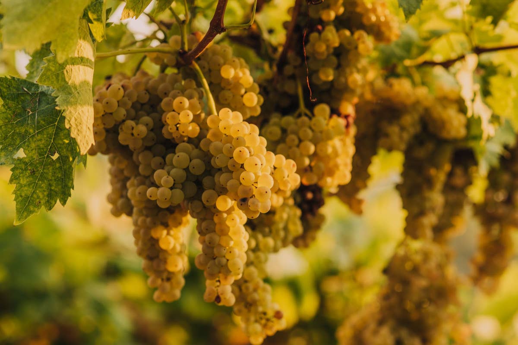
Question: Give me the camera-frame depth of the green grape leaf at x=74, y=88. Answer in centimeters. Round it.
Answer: 61 centimetres

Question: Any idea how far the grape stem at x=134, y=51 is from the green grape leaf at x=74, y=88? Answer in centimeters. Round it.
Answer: 8 centimetres

